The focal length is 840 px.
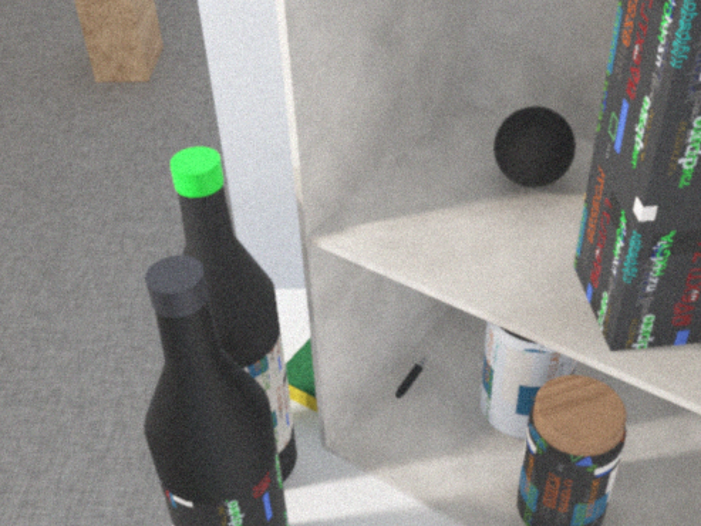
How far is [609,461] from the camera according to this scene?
0.568m

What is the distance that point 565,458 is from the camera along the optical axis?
567 mm

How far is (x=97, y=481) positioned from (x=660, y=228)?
4.876 feet

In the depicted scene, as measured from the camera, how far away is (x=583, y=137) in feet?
2.092

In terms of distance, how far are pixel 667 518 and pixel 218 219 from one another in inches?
16.35

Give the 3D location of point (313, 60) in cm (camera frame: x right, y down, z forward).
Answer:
(-2.2, -12.0, 49.9)

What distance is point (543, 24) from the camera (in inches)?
23.80

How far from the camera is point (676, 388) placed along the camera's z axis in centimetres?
45.0

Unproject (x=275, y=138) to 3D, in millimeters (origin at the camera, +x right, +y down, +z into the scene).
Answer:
(-83, -138, 932)

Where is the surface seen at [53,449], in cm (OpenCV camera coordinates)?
(-60.2, 37.9, 173.8)

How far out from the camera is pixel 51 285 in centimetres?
212.2

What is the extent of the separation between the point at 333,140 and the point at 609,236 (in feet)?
0.625

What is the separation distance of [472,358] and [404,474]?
14.2 centimetres

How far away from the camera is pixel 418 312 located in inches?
30.47

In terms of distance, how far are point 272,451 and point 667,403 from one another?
1.272ft

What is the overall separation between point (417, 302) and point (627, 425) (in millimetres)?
211

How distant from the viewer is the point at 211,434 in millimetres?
481

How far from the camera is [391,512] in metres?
0.670
